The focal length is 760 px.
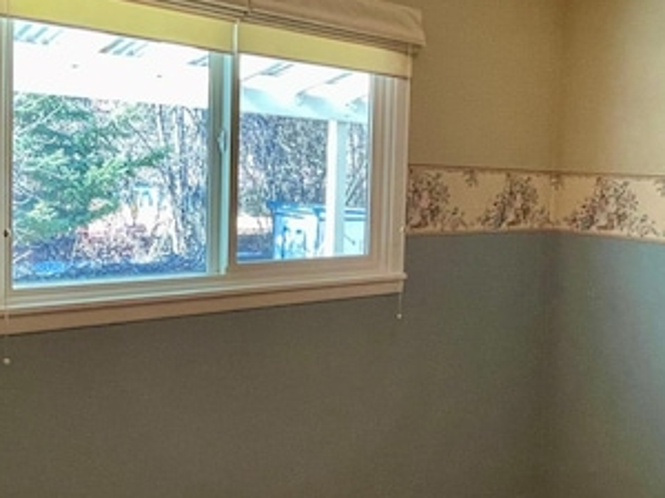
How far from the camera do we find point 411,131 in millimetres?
2557

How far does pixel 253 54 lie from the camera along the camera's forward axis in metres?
2.21

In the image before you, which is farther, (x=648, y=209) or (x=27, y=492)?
(x=648, y=209)

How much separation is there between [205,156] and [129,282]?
396mm

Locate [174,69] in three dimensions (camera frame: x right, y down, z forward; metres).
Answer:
(-0.41, -0.49, 2.16)

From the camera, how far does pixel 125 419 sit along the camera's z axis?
7.03ft

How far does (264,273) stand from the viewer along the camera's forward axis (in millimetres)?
2362

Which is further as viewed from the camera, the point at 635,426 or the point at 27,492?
the point at 635,426

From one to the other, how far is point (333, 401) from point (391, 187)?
2.38 feet

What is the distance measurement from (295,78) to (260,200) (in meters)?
0.39

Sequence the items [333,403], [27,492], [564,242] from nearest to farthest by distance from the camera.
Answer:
[27,492], [333,403], [564,242]

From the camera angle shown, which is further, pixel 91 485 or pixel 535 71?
pixel 535 71

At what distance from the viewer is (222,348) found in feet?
7.43

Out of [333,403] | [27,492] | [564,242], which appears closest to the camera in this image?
[27,492]

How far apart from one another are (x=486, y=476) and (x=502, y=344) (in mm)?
526

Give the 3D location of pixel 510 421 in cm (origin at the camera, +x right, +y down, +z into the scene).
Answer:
(72, 69, 300)

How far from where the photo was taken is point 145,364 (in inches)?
84.7

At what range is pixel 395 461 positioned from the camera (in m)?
2.68

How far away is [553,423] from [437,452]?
1.96 feet

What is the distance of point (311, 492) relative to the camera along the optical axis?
8.20 feet

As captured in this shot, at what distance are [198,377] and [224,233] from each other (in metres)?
0.41

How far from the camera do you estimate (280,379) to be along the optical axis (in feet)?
7.82

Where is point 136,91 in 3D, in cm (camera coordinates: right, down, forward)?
(-50, -41, 211)
